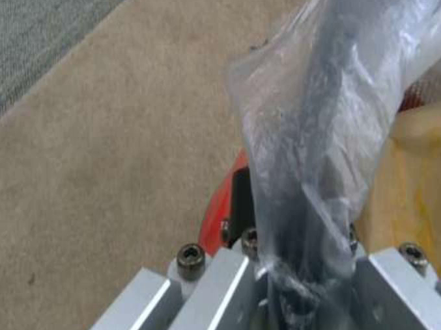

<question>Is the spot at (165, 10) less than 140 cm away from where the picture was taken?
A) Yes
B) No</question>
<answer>A</answer>
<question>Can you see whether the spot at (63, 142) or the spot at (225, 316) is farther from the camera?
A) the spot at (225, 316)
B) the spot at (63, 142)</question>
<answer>B</answer>
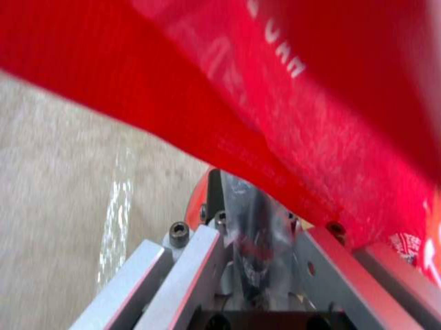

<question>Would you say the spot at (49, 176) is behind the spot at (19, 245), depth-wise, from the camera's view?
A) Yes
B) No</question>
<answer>A</answer>
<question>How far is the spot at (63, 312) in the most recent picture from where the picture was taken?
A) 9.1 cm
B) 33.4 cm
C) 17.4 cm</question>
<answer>B</answer>
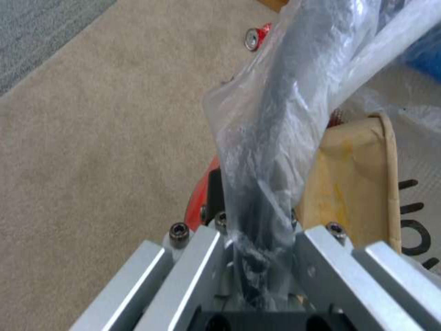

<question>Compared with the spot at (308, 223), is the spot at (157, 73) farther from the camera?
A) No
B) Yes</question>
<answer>B</answer>
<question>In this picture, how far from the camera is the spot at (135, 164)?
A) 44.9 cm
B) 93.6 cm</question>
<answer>A</answer>
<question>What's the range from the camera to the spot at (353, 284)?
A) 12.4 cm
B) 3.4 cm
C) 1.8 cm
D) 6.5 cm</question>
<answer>D</answer>
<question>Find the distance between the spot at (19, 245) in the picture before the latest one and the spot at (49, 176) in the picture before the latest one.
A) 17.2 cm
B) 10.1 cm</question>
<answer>B</answer>
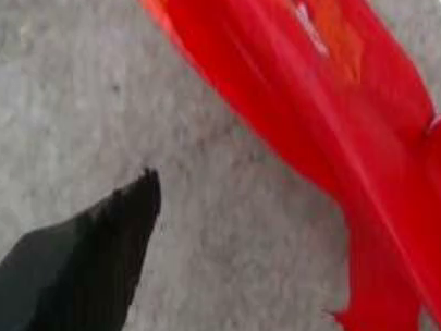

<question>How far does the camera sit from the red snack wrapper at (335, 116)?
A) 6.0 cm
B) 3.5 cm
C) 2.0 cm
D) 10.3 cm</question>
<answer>D</answer>
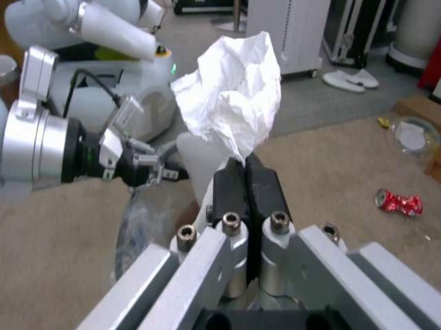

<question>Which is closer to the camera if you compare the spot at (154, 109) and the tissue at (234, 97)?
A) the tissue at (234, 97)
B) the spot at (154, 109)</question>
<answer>A</answer>
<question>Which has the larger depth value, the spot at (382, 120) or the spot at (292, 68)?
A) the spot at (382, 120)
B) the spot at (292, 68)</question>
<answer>B</answer>
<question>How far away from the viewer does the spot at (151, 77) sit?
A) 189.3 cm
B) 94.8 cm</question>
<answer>B</answer>
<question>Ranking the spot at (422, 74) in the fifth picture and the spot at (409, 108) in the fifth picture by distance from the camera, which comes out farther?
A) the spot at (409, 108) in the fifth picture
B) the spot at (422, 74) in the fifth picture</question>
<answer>B</answer>
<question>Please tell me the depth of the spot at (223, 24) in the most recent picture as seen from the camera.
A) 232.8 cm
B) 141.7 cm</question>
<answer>A</answer>
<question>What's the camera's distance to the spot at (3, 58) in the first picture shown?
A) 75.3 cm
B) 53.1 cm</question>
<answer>B</answer>
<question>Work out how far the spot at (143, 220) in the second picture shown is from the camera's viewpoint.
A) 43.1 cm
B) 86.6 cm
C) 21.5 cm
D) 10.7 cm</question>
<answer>A</answer>
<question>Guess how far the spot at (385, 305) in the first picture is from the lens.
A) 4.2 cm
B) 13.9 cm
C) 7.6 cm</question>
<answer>C</answer>
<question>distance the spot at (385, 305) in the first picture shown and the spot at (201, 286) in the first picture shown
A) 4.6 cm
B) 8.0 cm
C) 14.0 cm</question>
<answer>A</answer>
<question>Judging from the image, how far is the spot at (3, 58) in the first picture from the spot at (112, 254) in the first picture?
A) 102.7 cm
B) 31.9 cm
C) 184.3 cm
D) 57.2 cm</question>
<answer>B</answer>
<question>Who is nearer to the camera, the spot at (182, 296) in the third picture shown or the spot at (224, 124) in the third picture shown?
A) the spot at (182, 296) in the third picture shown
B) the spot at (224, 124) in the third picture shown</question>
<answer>A</answer>
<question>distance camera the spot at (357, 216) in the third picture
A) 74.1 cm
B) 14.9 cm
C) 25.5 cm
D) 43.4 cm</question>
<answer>B</answer>
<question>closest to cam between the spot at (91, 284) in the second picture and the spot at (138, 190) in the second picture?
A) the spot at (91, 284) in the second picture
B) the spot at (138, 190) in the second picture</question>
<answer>A</answer>
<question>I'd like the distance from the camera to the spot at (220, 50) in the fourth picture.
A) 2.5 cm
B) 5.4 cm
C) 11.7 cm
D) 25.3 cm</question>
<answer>C</answer>
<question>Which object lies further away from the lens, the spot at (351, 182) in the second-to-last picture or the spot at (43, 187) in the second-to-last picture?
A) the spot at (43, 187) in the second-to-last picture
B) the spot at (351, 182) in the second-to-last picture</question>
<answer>A</answer>
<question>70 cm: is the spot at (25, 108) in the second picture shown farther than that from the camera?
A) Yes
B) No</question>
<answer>B</answer>
